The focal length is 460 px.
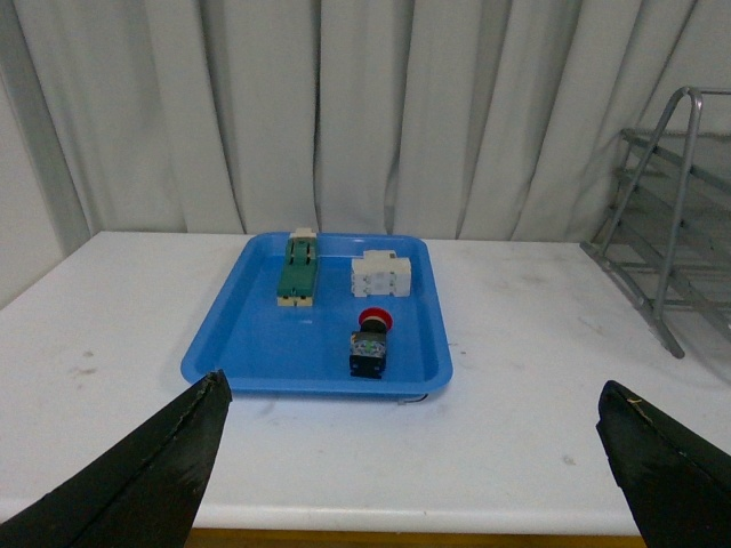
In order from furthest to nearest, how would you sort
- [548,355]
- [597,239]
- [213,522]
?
[597,239] > [548,355] > [213,522]

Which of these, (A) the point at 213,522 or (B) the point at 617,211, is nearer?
(A) the point at 213,522

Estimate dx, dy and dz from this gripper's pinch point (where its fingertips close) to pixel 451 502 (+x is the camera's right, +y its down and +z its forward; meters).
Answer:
(0.058, 0.151, 0.250)

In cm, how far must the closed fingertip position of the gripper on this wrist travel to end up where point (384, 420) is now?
33.6

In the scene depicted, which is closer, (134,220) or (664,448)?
(664,448)

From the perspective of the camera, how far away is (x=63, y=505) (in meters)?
0.063

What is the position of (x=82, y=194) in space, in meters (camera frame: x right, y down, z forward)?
(-0.434, -0.133, 0.696)

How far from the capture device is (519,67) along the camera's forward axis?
58.4cm

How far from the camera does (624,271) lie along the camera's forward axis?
0.635 metres

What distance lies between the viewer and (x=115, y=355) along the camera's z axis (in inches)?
19.36

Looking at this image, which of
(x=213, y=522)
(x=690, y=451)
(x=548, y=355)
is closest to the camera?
(x=690, y=451)

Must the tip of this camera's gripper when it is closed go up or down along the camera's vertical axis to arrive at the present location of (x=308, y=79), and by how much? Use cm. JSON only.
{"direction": "up", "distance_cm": 28.4}

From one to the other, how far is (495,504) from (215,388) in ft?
1.077

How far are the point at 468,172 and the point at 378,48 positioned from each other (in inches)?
8.68

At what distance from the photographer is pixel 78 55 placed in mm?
584

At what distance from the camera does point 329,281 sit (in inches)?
24.55

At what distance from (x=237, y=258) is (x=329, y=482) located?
409 millimetres

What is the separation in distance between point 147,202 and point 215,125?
0.587 feet

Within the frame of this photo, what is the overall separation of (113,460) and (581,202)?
0.747 meters

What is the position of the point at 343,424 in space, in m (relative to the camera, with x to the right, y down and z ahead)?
(-0.020, 0.131, 0.417)

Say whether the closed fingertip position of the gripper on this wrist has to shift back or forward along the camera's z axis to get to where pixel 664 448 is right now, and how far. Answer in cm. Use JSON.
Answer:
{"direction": "back", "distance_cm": 2.3}

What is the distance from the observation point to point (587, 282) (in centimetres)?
64.1

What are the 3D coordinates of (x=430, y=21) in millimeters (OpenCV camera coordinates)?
(78, -315, 548)

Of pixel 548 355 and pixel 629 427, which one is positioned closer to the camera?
pixel 629 427

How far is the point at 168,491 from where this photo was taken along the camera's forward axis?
0.251 ft

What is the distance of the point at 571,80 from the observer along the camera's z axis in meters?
0.585

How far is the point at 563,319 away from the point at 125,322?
535 millimetres
